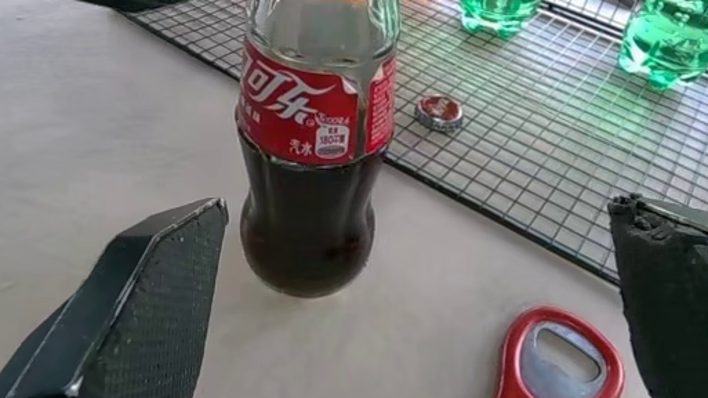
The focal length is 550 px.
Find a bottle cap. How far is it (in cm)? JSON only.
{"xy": [439, 112], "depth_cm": 31.7}
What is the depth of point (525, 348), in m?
0.216
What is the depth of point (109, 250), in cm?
7.2
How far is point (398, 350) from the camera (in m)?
0.214
